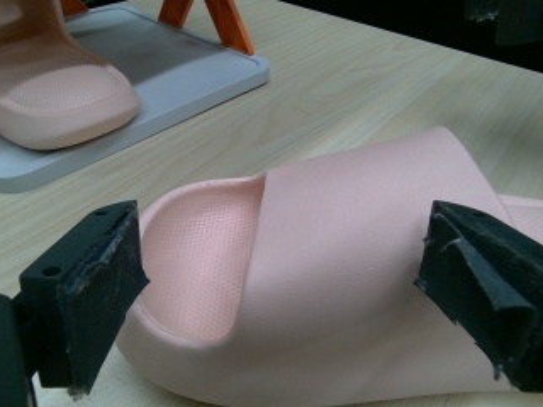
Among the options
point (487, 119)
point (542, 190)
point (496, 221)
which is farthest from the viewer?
point (487, 119)

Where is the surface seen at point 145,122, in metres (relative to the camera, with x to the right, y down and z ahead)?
(-0.088, -0.056, 0.252)

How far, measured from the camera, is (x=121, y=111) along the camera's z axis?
230 millimetres

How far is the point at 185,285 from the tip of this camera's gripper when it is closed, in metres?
0.05

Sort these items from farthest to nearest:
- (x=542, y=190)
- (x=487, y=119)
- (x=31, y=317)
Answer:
(x=487, y=119)
(x=542, y=190)
(x=31, y=317)

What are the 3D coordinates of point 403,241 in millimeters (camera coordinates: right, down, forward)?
(36, 10, 102)

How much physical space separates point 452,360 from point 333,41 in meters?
0.38

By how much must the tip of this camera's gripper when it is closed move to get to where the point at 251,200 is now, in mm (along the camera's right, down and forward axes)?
(-12, -9, 52)

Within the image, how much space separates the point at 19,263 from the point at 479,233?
195 millimetres

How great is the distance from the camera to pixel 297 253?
11.9 cm

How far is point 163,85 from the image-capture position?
294mm

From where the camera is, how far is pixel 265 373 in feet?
0.35

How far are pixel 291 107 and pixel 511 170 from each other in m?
0.17

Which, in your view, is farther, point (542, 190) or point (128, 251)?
point (542, 190)

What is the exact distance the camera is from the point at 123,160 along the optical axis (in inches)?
9.40

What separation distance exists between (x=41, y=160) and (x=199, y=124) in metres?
0.11

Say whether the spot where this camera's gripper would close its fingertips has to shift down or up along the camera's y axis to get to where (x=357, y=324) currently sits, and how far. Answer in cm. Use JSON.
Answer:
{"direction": "down", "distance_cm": 3.0}

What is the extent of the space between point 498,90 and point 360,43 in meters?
0.15

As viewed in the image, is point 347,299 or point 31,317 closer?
point 31,317

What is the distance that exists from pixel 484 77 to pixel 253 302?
0.37 metres

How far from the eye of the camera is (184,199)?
15.9 centimetres

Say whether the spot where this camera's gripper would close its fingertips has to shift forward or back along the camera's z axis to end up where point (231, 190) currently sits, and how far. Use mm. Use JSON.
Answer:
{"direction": "forward", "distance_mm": 52}

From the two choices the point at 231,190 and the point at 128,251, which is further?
the point at 231,190

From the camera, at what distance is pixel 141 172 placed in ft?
0.76

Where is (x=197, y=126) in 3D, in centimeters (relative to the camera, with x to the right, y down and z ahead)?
(-5.6, -5.8, 27.4)

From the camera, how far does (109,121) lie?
0.741 feet

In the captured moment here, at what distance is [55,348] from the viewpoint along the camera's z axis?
0.07 m
